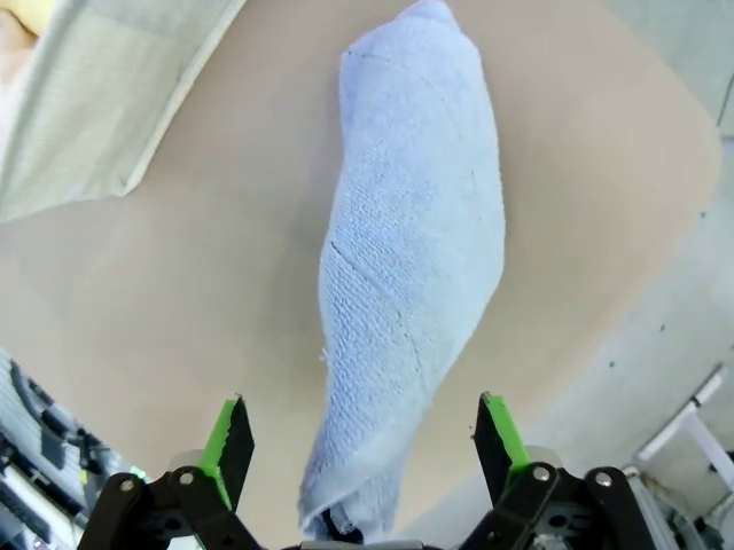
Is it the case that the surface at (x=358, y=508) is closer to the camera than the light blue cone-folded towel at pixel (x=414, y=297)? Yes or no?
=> yes
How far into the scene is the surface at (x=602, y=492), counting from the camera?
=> Maybe 0.083 meters.
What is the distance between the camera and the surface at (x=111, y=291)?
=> Looks like 0.310 meters.
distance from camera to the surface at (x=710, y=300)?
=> About 1.157 meters.
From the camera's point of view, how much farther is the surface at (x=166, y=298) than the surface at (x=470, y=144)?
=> Approximately 0.122 meters.
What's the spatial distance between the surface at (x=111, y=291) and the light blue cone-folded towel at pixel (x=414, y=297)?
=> The distance is about 0.289 meters.
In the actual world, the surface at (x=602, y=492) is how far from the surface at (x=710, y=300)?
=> Just about 1.608 meters.
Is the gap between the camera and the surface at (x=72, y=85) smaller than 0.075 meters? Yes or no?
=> no
